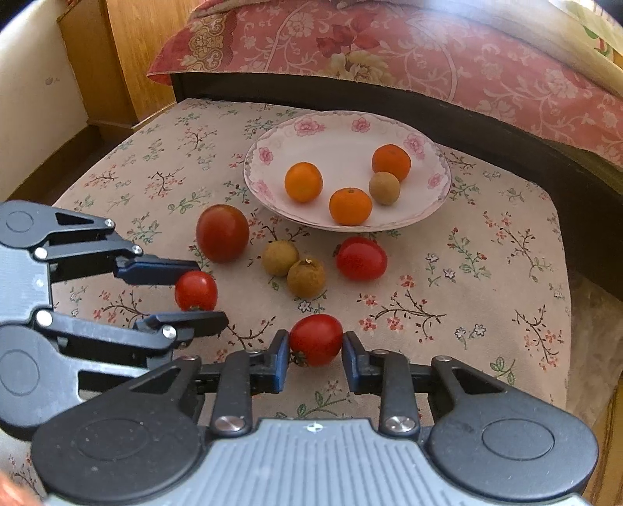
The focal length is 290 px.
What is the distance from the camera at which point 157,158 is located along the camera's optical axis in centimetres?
31.2

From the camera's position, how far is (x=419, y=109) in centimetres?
28.8

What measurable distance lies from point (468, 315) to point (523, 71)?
0.277 metres

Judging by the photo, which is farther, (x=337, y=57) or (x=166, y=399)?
(x=337, y=57)

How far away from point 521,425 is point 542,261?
232 millimetres

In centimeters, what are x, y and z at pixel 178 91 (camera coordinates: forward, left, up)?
(42.0, 25.1, 33.2)

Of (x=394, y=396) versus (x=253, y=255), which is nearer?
(x=394, y=396)

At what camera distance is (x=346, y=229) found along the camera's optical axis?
0.619 ft

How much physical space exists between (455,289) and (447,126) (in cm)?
21.1

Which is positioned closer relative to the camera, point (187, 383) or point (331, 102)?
point (187, 383)

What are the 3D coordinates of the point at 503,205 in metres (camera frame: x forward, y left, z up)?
(0.242, -0.191, 0.066)

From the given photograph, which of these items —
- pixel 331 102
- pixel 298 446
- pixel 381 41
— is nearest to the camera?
pixel 298 446

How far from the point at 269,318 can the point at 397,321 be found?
86 millimetres

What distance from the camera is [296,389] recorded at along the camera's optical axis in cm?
16.4

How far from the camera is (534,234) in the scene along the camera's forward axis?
0.221m

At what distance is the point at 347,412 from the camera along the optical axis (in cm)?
15.5

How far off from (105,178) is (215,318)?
0.299m

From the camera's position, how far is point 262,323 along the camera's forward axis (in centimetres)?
19.1

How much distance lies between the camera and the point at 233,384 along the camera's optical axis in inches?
2.94

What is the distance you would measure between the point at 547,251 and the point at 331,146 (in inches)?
9.70

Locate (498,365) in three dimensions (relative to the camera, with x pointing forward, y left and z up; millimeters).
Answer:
(160, -125, -64)

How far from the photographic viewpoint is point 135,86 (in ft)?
1.955

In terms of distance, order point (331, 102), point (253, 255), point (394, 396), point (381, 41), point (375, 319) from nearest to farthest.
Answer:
point (394, 396) < point (375, 319) < point (253, 255) < point (381, 41) < point (331, 102)
